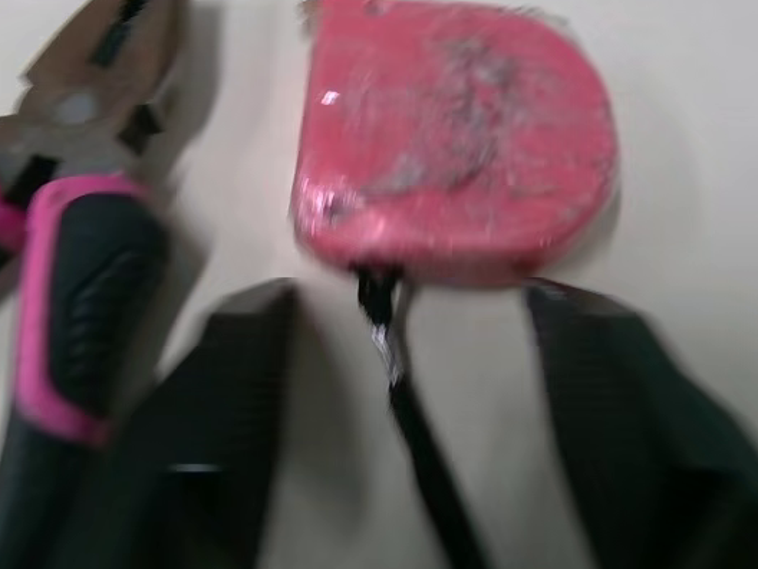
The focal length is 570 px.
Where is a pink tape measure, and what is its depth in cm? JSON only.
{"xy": [454, 124], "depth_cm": 10.4}
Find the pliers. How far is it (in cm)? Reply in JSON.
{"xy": [59, 183], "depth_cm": 9.1}
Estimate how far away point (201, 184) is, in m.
0.114
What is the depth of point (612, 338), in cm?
7.9
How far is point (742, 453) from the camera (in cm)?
6.3
